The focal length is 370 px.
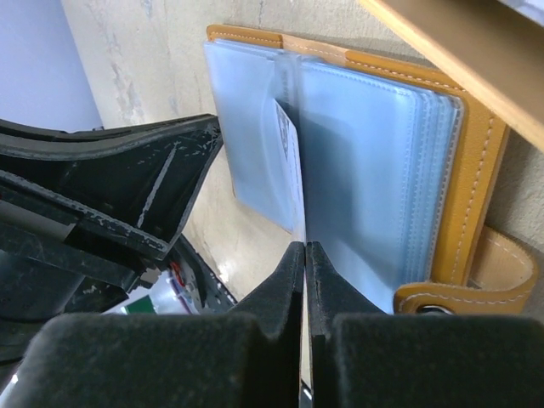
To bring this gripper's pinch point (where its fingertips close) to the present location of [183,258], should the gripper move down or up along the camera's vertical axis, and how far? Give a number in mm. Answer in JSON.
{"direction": "down", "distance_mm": 45}

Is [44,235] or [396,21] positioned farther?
[44,235]

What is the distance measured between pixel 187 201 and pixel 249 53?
3.58 inches

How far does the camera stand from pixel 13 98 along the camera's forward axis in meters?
0.578

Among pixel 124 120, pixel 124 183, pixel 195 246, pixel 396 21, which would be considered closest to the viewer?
pixel 396 21

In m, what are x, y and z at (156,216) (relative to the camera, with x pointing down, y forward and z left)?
(0.007, 0.208, 0.062)

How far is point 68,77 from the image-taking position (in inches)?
23.67

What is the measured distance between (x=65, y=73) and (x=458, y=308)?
2.163ft

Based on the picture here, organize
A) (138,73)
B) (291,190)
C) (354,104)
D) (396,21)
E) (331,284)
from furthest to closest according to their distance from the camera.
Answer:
(138,73)
(291,190)
(354,104)
(331,284)
(396,21)

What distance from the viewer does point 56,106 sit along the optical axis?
24.11 inches

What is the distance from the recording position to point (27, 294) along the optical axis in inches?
6.90

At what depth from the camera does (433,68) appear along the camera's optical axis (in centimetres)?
9.8

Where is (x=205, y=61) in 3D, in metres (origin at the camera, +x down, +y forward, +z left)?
(-0.084, 0.224, 0.039)

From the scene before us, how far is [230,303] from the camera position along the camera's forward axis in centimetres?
37.8

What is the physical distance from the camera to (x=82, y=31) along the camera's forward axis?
0.469 metres

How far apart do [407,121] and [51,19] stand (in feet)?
2.024

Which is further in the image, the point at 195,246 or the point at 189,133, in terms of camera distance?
the point at 195,246

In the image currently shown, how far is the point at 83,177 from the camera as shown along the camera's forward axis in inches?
7.13

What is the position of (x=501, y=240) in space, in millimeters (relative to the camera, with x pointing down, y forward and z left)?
(11, 101, -67)

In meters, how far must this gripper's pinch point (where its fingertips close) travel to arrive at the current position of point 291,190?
0.030

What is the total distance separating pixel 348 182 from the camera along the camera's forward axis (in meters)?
0.136

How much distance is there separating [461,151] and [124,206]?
0.535 feet

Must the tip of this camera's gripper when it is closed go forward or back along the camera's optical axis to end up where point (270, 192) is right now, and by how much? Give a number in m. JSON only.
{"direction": "forward", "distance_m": 0.043}

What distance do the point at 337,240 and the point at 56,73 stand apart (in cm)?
59.8

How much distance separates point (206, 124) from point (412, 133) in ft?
0.446

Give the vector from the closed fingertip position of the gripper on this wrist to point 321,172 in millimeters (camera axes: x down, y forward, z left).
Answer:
(-30, -1, -6)

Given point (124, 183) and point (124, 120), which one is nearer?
point (124, 183)
